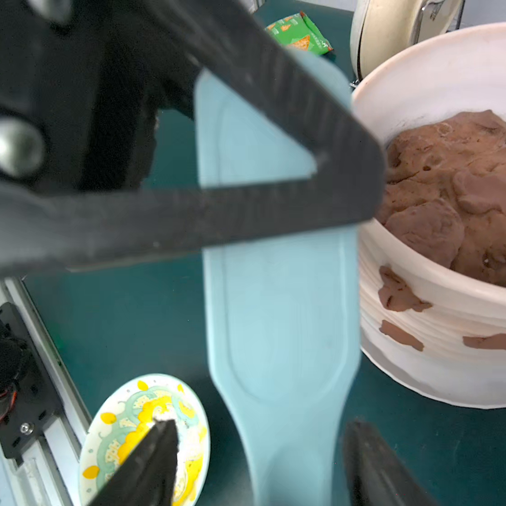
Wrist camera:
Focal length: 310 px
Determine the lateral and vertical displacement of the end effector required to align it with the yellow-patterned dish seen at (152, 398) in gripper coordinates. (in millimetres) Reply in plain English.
You'd move 97 mm left and 154 mm down.

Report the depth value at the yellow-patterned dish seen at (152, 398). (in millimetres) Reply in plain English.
301 mm from the camera.

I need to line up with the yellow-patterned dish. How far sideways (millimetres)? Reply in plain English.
97 mm left, approximately.

